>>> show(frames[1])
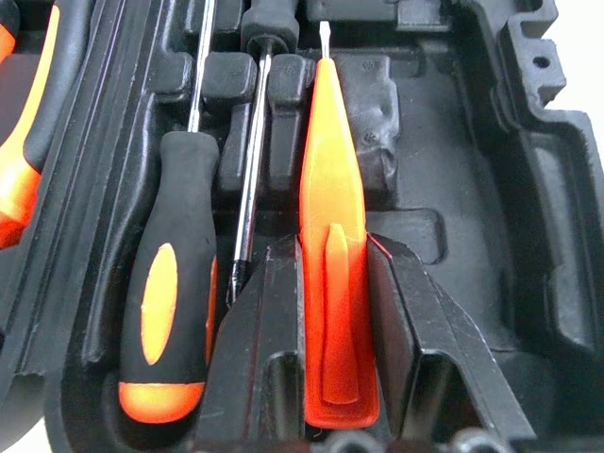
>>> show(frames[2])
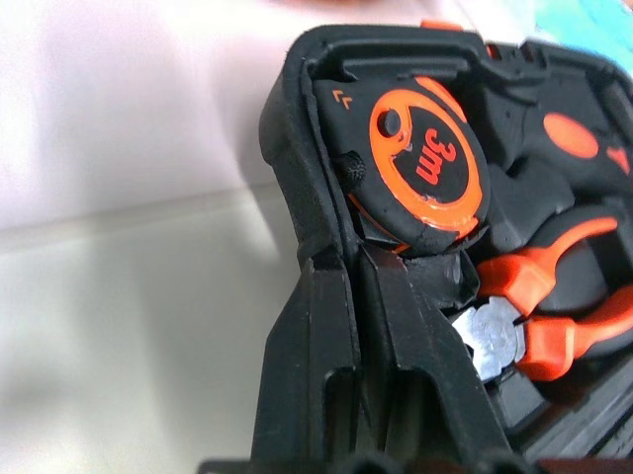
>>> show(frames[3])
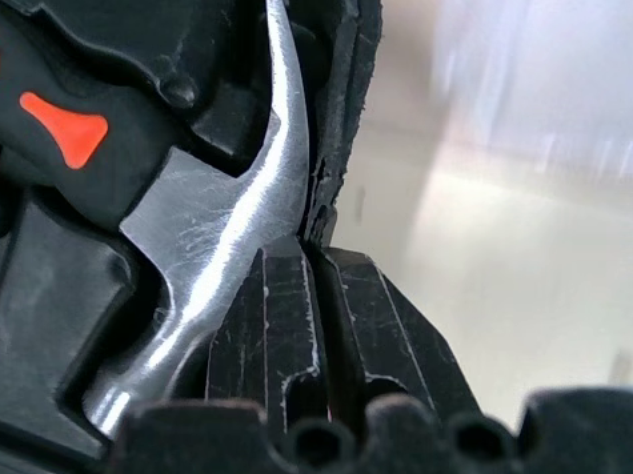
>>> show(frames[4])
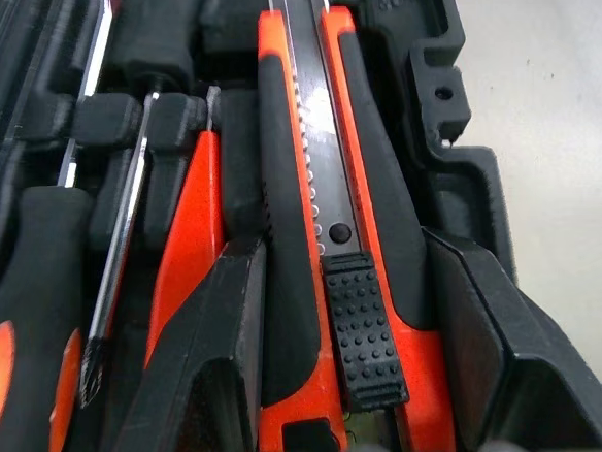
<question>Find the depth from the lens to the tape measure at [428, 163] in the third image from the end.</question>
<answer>0.111 meters</answer>
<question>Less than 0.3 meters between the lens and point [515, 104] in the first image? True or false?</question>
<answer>true</answer>
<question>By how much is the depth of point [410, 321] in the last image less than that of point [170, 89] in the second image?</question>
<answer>0.082 meters</answer>
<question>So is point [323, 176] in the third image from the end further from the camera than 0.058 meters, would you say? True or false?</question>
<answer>true</answer>
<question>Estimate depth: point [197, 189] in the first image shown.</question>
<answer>0.104 meters</answer>
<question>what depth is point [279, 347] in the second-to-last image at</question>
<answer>0.070 meters</answer>
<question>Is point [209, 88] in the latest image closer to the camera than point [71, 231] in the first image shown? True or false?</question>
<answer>false</answer>
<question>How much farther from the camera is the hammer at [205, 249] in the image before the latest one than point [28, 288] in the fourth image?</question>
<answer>0.023 meters</answer>
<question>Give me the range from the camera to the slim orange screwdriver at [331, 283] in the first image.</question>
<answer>0.086 meters</answer>
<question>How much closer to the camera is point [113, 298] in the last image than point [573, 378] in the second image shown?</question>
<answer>0.026 meters</answer>
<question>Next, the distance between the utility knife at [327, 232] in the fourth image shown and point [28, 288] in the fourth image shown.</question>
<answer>0.072 meters</answer>
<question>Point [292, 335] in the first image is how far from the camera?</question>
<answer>0.061 meters</answer>
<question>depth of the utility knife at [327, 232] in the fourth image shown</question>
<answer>0.101 meters</answer>
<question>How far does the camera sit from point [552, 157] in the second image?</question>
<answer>0.157 meters</answer>
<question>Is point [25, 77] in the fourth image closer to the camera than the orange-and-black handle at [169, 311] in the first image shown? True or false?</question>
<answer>false</answer>
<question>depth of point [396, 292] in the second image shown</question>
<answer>0.074 meters</answer>
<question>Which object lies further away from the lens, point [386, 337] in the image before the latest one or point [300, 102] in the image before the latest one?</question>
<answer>point [300, 102] in the image before the latest one</answer>
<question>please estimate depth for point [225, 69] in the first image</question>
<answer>0.117 meters</answer>
